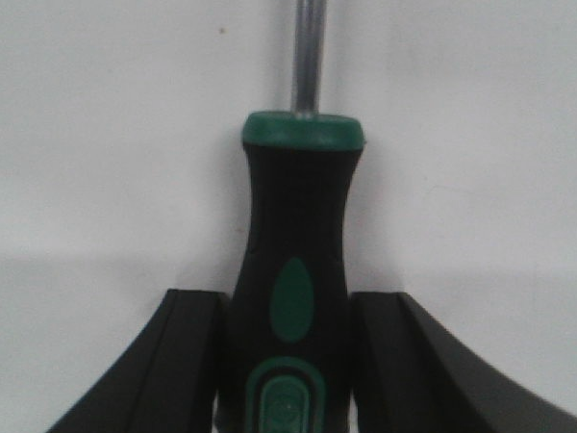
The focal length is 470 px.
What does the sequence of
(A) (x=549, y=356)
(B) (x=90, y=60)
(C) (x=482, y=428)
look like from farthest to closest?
(A) (x=549, y=356)
(B) (x=90, y=60)
(C) (x=482, y=428)

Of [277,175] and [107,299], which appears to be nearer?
[277,175]

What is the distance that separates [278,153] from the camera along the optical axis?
0.093 meters

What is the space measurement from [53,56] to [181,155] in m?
0.035

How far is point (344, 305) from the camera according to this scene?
101 mm

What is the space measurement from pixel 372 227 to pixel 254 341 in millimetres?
41

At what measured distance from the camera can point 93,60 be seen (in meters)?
0.106

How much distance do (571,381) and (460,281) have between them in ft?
0.138

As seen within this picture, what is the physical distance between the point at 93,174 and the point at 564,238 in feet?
0.379

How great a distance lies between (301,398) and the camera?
9.8cm

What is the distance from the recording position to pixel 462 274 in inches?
4.80

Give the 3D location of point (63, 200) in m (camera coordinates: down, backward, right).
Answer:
(-0.004, -0.117, -0.055)

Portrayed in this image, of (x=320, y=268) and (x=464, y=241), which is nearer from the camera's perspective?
(x=320, y=268)

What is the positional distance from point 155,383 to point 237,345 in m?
0.023

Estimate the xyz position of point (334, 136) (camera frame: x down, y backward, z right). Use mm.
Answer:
(-16, -92, 9)

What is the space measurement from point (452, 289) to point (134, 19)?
0.327 feet

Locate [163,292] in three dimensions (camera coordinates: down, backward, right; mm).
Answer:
(19, -123, -32)

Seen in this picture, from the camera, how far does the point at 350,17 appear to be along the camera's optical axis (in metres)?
0.104

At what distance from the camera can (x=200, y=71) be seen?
10.5 cm

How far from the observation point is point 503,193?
11.5 centimetres

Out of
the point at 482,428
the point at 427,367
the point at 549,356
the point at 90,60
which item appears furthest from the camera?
the point at 549,356

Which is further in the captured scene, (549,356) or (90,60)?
(549,356)

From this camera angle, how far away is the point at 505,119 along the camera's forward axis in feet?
0.351
